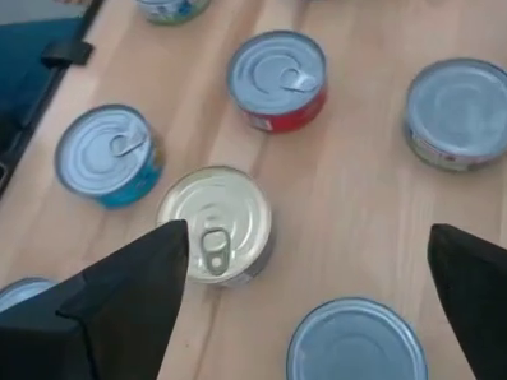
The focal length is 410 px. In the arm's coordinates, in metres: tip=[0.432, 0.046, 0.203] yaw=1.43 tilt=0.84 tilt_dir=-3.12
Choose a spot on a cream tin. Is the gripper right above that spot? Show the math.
Cream tin: at (212, 223)
Where the gripper would land: (342, 318)
Gap right in the image ~ -0.085 m
Gap up in the image ~ 0.064 m
Image right, in the arm's axes = (cos(yaw), sin(yaw)) = (cos(1.43), sin(1.43)) = (0.140, 0.990)
Image up, in the arm's axes = (-sin(yaw), cos(yaw)) = (-0.990, 0.140)
Move = gap right * image right + gap up * image up = -0.085 * (0.140, 0.990) + 0.064 * (-0.990, 0.140) = (-0.075, -0.075) m
Goal = tip + move = (0.432, 0.046) + (-0.075, -0.075) = (0.357, -0.029) m
Distance to move = sqrt((-0.075)**2 + (-0.075)**2) = 0.106 m
Lined up (within 0.02 m)? 0.106 >= 0.02, so no
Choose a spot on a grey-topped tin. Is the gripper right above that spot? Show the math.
Grey-topped tin: at (356, 347)
Where the gripper would land: (342, 318)
Gap right in the image ~ 0.007 m
Gap up in the image ~ -0.016 m
Image right, in the arm's axes = (cos(yaw), sin(yaw)) = (cos(1.43), sin(1.43)) = (0.140, 0.990)
Image up, in the arm's axes = (-sin(yaw), cos(yaw)) = (-0.990, 0.140)
Move = gap right * image right + gap up * image up = 0.007 * (0.140, 0.990) + (-0.016) * (-0.990, 0.140) = (0.017, 0.005) m
Goal = tip + move = (0.432, 0.046) + (0.017, 0.005) = (0.449, 0.051) m
Distance to move = sqrt(0.017**2 + 0.005**2) = 0.018 m
Lined up (within 0.02 m)? 0.018 < 0.02, so yes
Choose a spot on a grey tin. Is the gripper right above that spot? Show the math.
Grey tin: at (465, 109)
Where the gripper would land: (342, 318)
Gap right in the image ~ 0.101 m
Gap up in the image ~ 0.145 m
Image right, in the arm's axes = (cos(yaw), sin(yaw)) = (cos(1.43), sin(1.43)) = (0.140, 0.990)
Image up, in the arm's axes = (-sin(yaw), cos(yaw)) = (-0.990, 0.140)
Move = gap right * image right + gap up * image up = 0.101 * (0.140, 0.990) + 0.145 * (-0.990, 0.140) = (-0.129, 0.120) m
Goal = tip + move = (0.432, 0.046) + (-0.129, 0.120) = (0.303, 0.166) m
Distance to move = sqrt((-0.129)**2 + 0.120**2) = 0.176 m
Lined up (within 0.02 m)? 0.176 >= 0.02, so no
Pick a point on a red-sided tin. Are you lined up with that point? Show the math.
Red-sided tin: at (276, 78)
Where the gripper would land: (342, 318)
Gap right in the image ~ -0.041 m
Gap up in the image ~ 0.188 m
Image right, in the arm's axes = (cos(yaw), sin(yaw)) = (cos(1.43), sin(1.43)) = (0.140, 0.990)
Image up, in the arm's axes = (-sin(yaw), cos(yaw)) = (-0.990, 0.140)
Move = gap right * image right + gap up * image up = -0.041 * (0.140, 0.990) + 0.188 * (-0.990, 0.140) = (-0.192, -0.014) m
Goal = tip + move = (0.432, 0.046) + (-0.192, -0.014) = (0.240, 0.032) m
Distance to move = sqrt((-0.192)**2 + (-0.014)**2) = 0.193 m
Lined up (within 0.02 m)? 0.193 >= 0.02, so no
